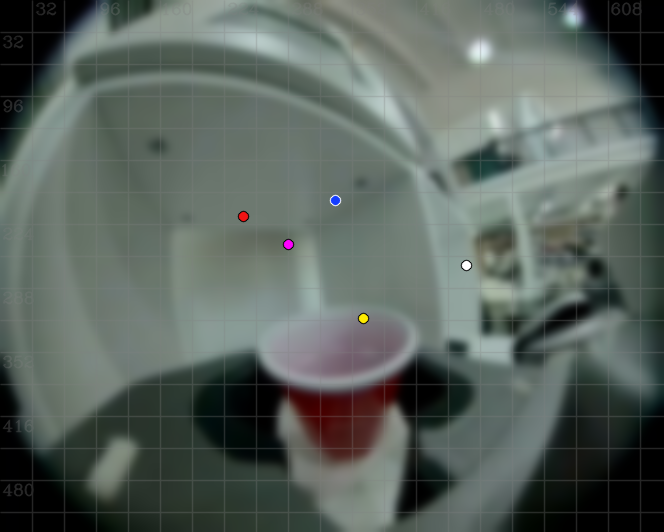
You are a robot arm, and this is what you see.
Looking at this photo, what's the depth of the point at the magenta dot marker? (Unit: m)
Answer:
0.355 m
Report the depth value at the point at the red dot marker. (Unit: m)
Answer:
0.191 m
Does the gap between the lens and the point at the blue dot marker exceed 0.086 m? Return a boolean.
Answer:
True
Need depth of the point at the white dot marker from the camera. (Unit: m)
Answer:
0.597 m
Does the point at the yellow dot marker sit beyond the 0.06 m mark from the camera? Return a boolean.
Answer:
True
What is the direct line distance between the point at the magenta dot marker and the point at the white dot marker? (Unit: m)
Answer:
0.757 m
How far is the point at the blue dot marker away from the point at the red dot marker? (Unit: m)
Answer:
0.127 m
